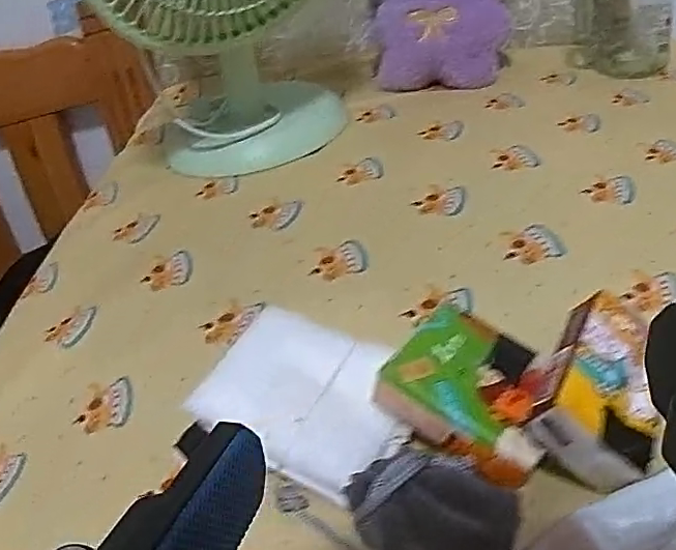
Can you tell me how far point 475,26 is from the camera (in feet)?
1.83

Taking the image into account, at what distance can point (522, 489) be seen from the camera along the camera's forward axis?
0.782ft

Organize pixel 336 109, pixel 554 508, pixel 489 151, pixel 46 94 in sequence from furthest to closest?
pixel 46 94 → pixel 336 109 → pixel 489 151 → pixel 554 508

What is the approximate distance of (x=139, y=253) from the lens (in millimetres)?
445

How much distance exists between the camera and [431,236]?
39.6 cm

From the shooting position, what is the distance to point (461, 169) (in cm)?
46.0

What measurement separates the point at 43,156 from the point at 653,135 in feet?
2.33

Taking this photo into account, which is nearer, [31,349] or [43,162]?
[31,349]

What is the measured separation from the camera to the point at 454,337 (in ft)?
0.86

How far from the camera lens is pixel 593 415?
0.694 ft

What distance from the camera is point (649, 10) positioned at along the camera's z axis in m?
0.53

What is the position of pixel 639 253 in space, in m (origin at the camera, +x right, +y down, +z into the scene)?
(0.175, -0.012, 0.343)

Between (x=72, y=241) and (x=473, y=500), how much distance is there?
388 millimetres

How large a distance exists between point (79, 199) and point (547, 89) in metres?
0.60

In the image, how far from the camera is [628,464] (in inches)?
8.24

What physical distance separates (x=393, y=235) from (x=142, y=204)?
0.740 ft

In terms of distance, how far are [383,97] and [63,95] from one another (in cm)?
40.3

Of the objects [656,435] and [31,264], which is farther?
[31,264]

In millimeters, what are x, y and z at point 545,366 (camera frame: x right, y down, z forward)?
(83, 38, 248)

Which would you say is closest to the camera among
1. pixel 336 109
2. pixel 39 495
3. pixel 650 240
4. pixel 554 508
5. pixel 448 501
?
pixel 448 501

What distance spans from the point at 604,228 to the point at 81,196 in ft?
2.19

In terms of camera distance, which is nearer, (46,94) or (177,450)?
(177,450)

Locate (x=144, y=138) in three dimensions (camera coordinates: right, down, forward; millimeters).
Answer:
(-203, -134, 623)
